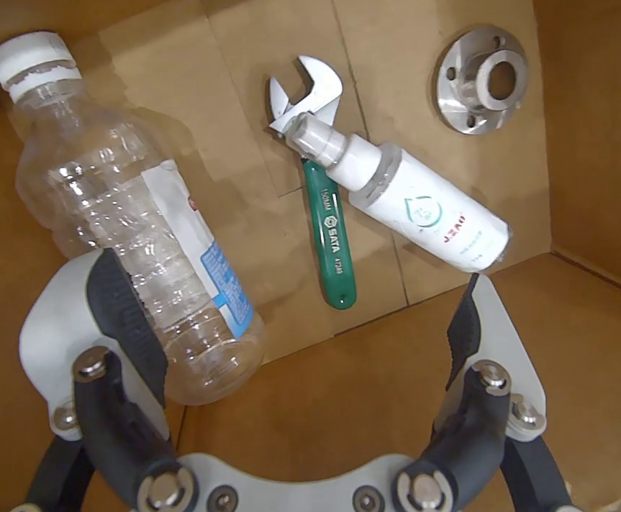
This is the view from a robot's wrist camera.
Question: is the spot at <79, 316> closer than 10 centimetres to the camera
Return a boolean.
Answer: true

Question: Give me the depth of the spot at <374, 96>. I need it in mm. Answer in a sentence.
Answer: From the viewpoint of this photo, the spot at <374, 96> is 185 millimetres away.

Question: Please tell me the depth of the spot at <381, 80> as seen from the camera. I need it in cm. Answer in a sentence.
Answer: Seen from the camera, the spot at <381, 80> lies at a depth of 18.3 centimetres.

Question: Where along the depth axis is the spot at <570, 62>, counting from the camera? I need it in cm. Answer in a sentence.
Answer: In this image, the depth of the spot at <570, 62> is roughly 17.7 centimetres.

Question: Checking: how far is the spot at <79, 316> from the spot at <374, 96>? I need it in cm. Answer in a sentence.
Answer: The Euclidean distance from the spot at <79, 316> to the spot at <374, 96> measures 17.2 centimetres.

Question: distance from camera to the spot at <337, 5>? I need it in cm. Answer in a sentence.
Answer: Looking through the camera, the spot at <337, 5> is about 16.7 centimetres away.

